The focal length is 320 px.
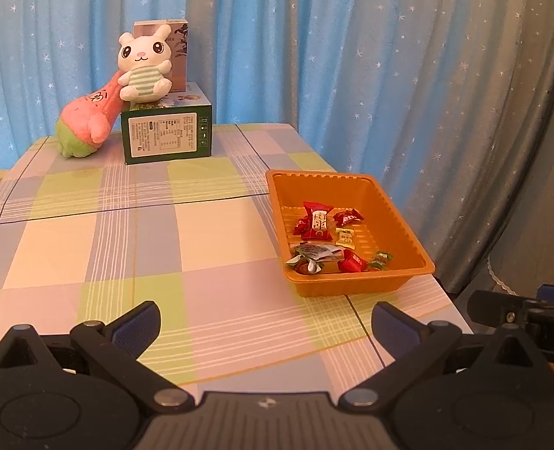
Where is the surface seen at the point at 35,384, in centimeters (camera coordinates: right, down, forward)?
(-5.4, 3.6, 5.2)

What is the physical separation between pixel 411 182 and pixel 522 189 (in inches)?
19.31

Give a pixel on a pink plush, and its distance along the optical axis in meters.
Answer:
[90, 122], 0.635 meters

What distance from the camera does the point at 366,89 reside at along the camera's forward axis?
3.127 feet

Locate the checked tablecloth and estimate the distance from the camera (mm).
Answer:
[101, 255], 451 mm

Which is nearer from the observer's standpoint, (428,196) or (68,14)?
(68,14)

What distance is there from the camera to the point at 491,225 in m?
1.221

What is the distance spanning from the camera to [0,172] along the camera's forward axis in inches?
36.18

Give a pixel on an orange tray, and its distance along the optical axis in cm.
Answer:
(410, 233), 47.9 cm

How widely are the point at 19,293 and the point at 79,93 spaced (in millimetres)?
796

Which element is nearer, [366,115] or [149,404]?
[149,404]

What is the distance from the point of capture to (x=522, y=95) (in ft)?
3.069

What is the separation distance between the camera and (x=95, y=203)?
0.549m

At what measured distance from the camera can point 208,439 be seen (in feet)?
0.157

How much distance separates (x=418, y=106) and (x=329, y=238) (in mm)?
774

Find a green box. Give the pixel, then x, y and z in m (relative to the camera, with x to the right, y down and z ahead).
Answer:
[166,135], at (-0.242, -0.198, 0.672)

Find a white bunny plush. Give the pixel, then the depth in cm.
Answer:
(145, 65), 60.4 cm

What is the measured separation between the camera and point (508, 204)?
1.150 metres

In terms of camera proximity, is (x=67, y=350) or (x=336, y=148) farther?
(x=336, y=148)

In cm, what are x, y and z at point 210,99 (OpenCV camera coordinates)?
(-19.9, -37.8, 91.8)

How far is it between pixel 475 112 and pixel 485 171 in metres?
0.274

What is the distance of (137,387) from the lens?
2.37 inches
